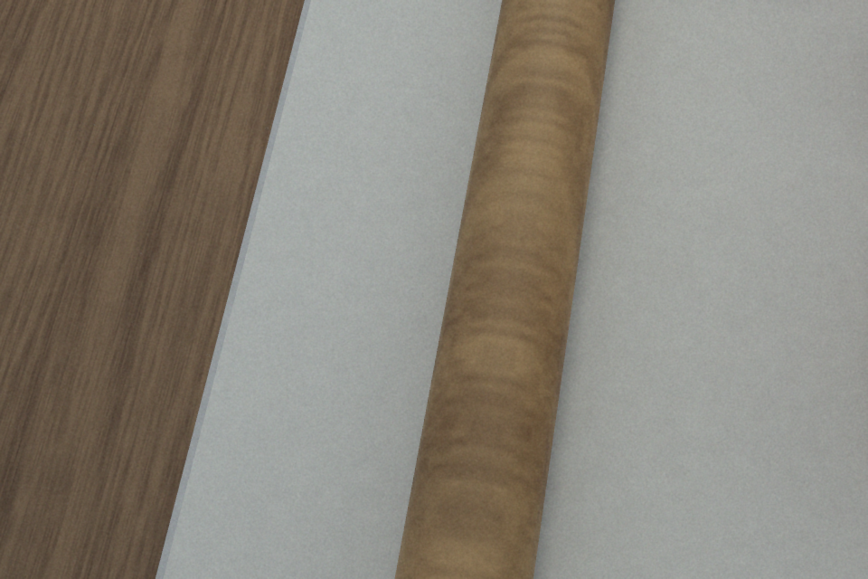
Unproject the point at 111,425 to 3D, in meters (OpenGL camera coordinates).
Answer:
(-0.273, -0.115, -1.248)

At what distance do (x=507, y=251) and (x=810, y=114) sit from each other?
8.9 centimetres

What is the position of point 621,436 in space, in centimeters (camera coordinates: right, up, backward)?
(3.8, -3.0, -29.6)

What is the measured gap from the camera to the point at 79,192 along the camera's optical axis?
4.446ft

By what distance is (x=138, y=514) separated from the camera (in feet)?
3.98

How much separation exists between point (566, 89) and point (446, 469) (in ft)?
0.28

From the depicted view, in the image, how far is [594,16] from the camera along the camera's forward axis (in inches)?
12.47

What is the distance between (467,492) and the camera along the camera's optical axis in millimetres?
264

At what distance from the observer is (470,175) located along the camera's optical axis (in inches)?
12.09

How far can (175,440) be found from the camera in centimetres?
124.1

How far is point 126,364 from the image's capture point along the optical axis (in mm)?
1274

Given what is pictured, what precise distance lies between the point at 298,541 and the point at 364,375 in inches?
1.46

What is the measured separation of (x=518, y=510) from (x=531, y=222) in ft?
0.19

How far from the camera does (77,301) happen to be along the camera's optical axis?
1.30 m

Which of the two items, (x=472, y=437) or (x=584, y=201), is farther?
(x=584, y=201)

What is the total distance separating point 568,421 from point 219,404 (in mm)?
71

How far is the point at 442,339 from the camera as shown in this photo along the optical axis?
0.29 m

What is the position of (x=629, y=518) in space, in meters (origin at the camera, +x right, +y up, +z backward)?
(0.038, -0.045, -0.288)

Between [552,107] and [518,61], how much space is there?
14 millimetres

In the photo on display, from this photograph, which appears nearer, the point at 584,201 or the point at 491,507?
the point at 491,507
